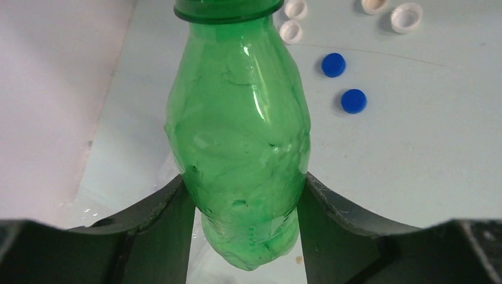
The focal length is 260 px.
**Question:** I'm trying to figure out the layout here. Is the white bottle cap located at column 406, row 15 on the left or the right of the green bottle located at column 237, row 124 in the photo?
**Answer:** right

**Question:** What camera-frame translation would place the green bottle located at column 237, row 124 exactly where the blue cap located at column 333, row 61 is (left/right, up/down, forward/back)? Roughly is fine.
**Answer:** right: 11 centimeters, up: 10 centimeters, forward: 25 centimeters

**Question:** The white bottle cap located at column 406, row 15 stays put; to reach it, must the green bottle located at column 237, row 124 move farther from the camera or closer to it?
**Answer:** farther

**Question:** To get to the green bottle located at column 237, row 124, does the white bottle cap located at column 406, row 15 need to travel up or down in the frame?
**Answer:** down

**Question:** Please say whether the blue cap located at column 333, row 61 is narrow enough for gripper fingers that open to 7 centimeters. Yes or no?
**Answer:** yes

